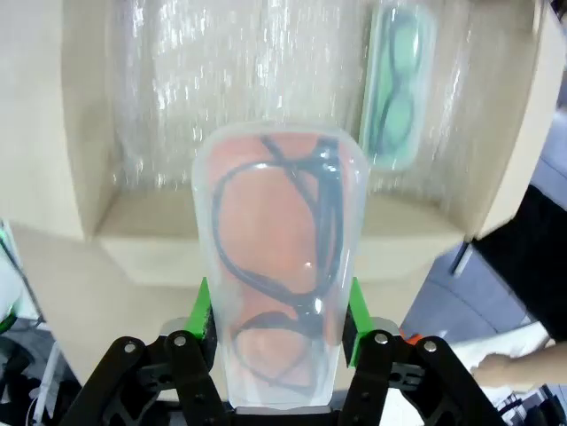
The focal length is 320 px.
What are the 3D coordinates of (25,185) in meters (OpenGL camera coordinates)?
(-0.199, 0.025, -0.188)

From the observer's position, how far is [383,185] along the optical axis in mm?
333

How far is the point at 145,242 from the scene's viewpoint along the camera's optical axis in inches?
9.17

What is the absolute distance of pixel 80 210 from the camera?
0.652 feet

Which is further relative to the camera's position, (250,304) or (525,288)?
(525,288)

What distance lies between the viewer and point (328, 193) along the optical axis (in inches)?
4.04

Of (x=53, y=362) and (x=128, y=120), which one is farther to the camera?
(x=53, y=362)

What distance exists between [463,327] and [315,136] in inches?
106.41

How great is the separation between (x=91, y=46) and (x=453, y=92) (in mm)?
335

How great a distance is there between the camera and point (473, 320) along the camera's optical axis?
85.55 inches

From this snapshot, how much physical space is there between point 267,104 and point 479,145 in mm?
215

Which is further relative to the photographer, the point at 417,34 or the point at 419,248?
the point at 419,248

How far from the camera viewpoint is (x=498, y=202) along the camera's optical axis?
0.28 meters

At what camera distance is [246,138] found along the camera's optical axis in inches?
3.86

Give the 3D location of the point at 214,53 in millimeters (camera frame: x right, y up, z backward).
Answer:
(-59, 142, -246)

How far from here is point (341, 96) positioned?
28.6cm

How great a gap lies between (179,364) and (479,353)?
0.92 meters

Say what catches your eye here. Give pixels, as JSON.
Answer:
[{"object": "pink glasses case", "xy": [279, 257]}, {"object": "mint-green glasses case", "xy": [397, 82]}]
